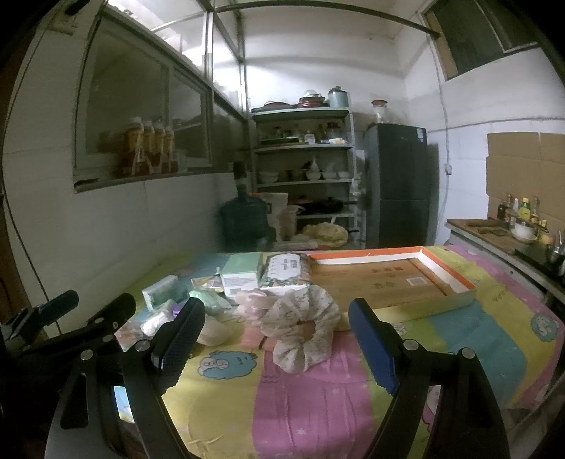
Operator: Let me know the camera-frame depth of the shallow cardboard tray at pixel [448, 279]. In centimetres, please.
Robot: ~34.0 centimetres
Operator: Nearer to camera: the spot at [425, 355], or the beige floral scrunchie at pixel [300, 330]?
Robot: the spot at [425, 355]
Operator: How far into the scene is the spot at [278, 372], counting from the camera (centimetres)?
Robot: ~22.6 centimetres
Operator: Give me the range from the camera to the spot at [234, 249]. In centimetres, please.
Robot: ~121.8 centimetres
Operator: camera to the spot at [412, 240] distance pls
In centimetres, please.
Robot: ~196.3 centimetres
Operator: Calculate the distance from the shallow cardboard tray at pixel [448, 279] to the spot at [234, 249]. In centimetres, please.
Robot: ~106.2 centimetres
